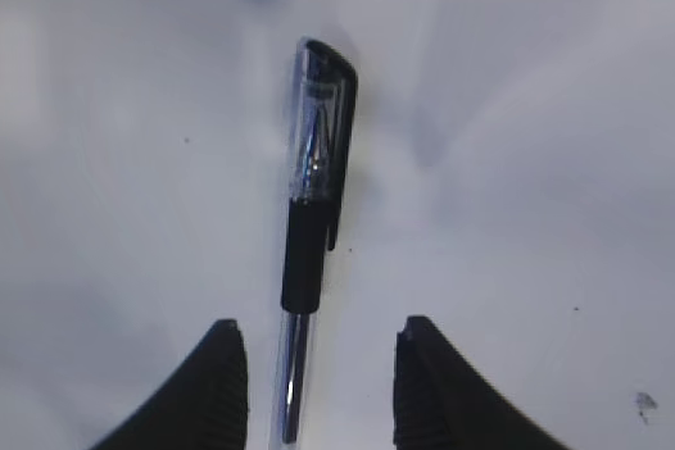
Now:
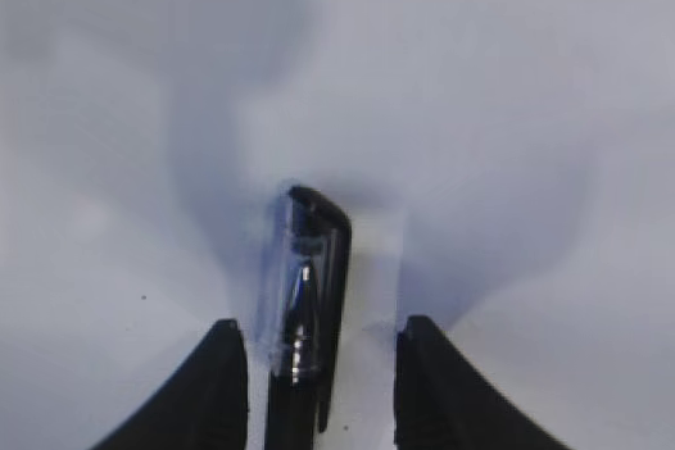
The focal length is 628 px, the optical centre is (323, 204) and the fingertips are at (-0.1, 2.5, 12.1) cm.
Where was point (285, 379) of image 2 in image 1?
[302, 201]
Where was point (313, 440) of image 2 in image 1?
[324, 255]
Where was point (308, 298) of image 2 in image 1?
[321, 135]
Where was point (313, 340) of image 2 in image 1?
[324, 171]
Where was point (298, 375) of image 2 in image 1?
[311, 198]
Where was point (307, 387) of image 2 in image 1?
[319, 210]
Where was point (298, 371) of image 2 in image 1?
[311, 195]
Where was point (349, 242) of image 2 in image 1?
[356, 91]
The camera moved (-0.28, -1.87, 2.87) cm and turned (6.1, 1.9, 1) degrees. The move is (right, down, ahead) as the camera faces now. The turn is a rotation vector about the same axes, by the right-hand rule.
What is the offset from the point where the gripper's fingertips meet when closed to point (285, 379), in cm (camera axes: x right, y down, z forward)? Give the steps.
In image 1: (302, 201)
Lens distortion: small
Corrected for the turn = (302, 201) rotated by (-6.1, -1.9, -1) degrees = (281, 269)
Disparity in y = 269 − 379 = -110 px
Pixels from centre = 269 − 204 = 65 px
Depth = (focal length × move down − pixels from centre × move ahead) ÷ disparity = (628 × (-1.87) − 65 × 2.87) ÷ (-110) = (-1174.36 − 186.55) ÷ (-110) = -1360.91 ÷ (-110) = 12.4 cm
Right of the camera = (x − centre x) × depth ÷ focal length = (285 − 323) × 12.4 ÷ 628 = -0.8 cm
Down from the camera = (y − centre y) × depth ÷ focal length = (379 − 204) × 12.4 ÷ 628 = 3.5 cm
Offset = (right, down, depth) − fingertips = (-0.8, 3.5, 12.4) − (-0.1, 2.5, 12.1) = (-0.7, 1.0, 0.3) cm
Would the fingertips close on that exact spot? yes
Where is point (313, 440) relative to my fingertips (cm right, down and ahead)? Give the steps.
In image 1: (324, 255)
Lens distortion: small
Corrected for the turn = (324, 255) rotated by (-6.1, -1.9, -1) degrees = (305, 323)
Disparity in y = 323 − 440 = -117 px
Pixels from centre = 323 − 204 = 119 px
Depth = (focal length × move down − pixels from centre × move ahead) ÷ disparity = (628 × (-1.87) − 119 × 2.87) ÷ (-117) = (-1174.36 − 341.53) ÷ (-117) = -1515.89 ÷ (-117) = 13.0 cm
Right of the camera = (x − centre x) × depth ÷ focal length = (313 − 323) × 13.0 ÷ 628 = -0.2 cm
Down from the camera = (y − centre y) × depth ÷ focal length = (440 − 204) × 13.0 ÷ 628 = 4.9 cm
Offset = (right, down, depth) − fingertips = (-0.2, 4.9, 13.0) − (-0.1, 2.5, 12.1) = (-0.1, 2.4, 0.9) cm
Would the fingertips close on that exact spot? no
